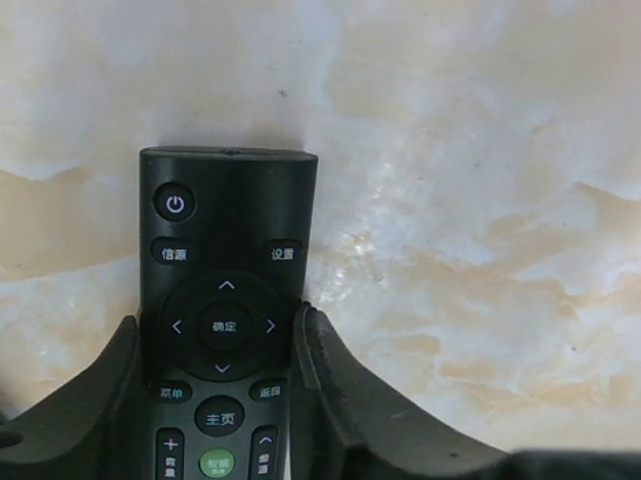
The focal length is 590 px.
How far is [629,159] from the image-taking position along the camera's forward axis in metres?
0.161

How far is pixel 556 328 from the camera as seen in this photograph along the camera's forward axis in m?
0.175

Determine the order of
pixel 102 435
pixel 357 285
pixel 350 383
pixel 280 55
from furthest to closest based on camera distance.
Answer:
pixel 357 285
pixel 280 55
pixel 350 383
pixel 102 435

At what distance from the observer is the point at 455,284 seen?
163 millimetres

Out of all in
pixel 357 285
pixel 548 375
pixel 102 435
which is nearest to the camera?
pixel 102 435

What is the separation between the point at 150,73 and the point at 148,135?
0.54 inches

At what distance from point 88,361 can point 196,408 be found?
0.106ft

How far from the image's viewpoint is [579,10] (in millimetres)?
146

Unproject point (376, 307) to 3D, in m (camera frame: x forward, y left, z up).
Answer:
(0.161, -0.014, -0.018)

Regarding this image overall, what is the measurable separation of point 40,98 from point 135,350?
0.197 ft

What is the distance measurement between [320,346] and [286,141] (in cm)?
4.9

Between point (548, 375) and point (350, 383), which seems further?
point (548, 375)

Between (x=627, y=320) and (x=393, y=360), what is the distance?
6.7 cm

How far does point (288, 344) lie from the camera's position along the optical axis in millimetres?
144

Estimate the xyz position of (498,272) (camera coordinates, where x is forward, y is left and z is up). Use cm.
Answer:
(16.5, -4.6, -0.9)

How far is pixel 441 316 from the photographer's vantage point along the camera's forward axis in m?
0.166

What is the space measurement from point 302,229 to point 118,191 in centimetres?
4.4

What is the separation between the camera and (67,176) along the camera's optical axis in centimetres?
13.2

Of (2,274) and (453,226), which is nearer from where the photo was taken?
(2,274)

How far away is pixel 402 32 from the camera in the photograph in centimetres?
13.8

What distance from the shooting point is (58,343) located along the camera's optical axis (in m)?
0.145

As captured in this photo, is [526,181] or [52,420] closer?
[52,420]

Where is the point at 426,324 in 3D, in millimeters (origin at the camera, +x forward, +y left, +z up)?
(166, -28, -23)
